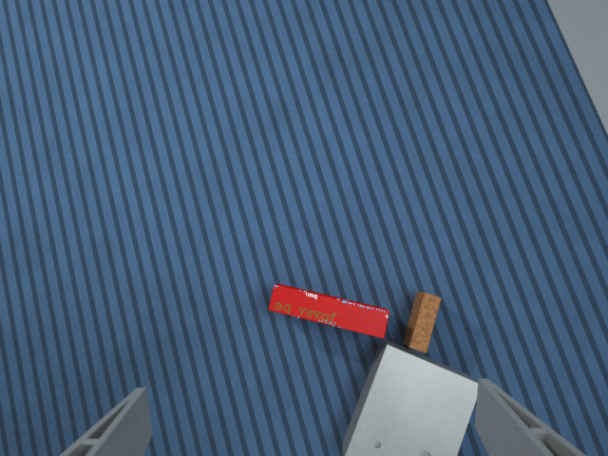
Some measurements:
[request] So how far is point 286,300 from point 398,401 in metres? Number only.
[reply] 0.134
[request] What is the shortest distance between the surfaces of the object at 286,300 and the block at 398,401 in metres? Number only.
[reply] 0.007
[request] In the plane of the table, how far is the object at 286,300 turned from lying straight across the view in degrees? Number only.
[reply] 13
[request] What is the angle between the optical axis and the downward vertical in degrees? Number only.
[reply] 10
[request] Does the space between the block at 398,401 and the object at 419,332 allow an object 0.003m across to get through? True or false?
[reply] true
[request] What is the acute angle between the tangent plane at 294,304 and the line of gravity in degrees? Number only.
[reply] 90
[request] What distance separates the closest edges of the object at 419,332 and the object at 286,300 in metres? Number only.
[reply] 0.026
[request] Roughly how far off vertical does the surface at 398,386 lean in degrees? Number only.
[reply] 90
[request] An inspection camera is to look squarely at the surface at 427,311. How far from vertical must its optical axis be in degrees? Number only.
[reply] 0
